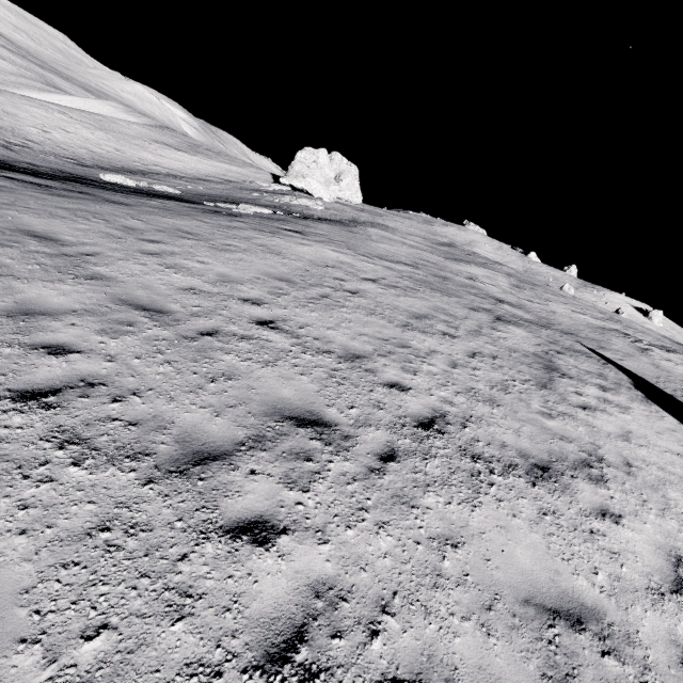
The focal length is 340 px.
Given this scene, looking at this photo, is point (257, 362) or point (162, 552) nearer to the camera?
point (162, 552)

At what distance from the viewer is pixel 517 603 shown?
3973 mm

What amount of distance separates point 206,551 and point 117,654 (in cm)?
92

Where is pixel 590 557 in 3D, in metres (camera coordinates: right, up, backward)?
(3.58, -3.10, -4.90)

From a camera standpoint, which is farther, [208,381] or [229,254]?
[229,254]

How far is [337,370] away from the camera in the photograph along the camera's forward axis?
695cm

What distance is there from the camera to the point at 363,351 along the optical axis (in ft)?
26.1

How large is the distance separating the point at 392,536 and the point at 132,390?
4039 mm

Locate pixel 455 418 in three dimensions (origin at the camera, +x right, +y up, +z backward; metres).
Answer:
(2.26, -1.54, -6.80)

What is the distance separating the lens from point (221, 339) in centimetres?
668

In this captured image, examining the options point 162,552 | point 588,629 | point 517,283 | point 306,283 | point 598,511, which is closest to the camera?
point 162,552

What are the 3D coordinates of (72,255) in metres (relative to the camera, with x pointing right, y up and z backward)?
(-6.19, 1.97, -7.84)

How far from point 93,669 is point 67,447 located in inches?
87.2

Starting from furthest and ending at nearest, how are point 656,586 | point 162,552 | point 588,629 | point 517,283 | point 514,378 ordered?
1. point 517,283
2. point 514,378
3. point 656,586
4. point 588,629
5. point 162,552

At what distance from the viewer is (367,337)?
340 inches

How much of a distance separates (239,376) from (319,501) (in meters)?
2.60

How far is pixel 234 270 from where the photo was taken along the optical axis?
9.79m

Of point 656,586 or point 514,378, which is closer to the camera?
point 656,586

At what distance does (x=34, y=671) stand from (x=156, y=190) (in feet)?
82.0

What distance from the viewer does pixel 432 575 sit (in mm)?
3928

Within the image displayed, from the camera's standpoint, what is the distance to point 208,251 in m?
10.5

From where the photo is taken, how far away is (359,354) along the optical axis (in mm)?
7777

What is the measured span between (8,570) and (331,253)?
13.1 m
